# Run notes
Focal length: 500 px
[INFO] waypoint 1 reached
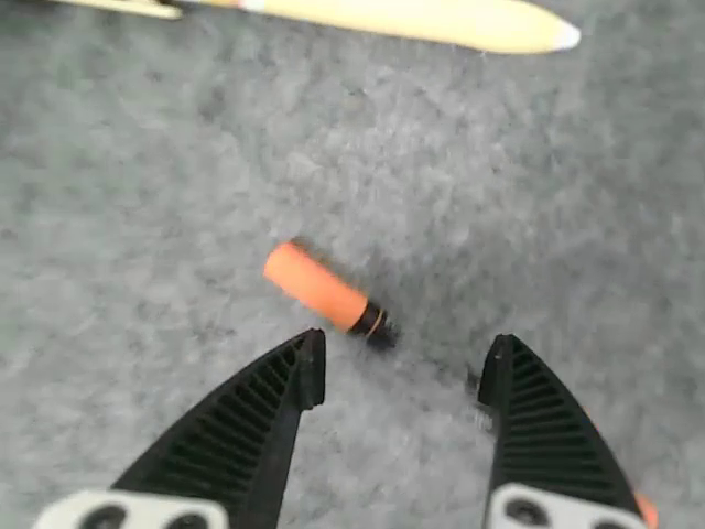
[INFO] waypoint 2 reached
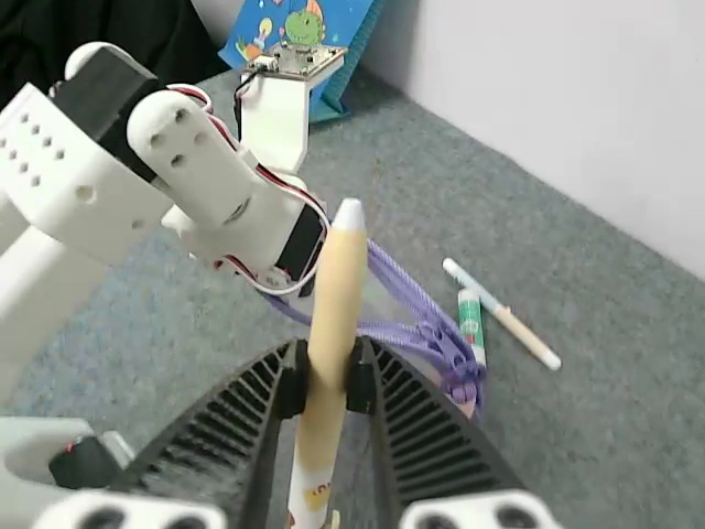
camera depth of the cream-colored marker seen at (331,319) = 0.12 m
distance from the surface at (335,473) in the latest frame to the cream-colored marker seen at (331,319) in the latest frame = 0.28 m
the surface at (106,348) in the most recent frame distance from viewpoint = 0.43 m
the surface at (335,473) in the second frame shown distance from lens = 0.37 m
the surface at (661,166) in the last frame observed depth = 0.46 m
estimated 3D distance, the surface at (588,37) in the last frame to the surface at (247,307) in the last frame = 0.40 m
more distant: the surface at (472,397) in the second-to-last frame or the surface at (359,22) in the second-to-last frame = The surface at (472,397) in the second-to-last frame
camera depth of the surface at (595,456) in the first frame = 0.09 m
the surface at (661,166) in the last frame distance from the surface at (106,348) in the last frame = 0.52 m
